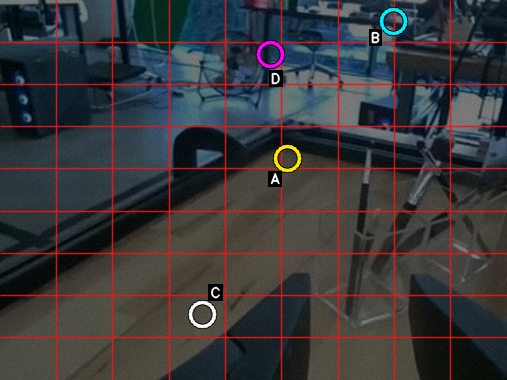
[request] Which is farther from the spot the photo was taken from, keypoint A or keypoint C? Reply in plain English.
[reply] That would be keypoint A.
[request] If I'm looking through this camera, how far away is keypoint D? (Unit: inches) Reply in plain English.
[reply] That's 178.5 in.
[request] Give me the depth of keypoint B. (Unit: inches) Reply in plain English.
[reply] Its depth is about 133.5 in.
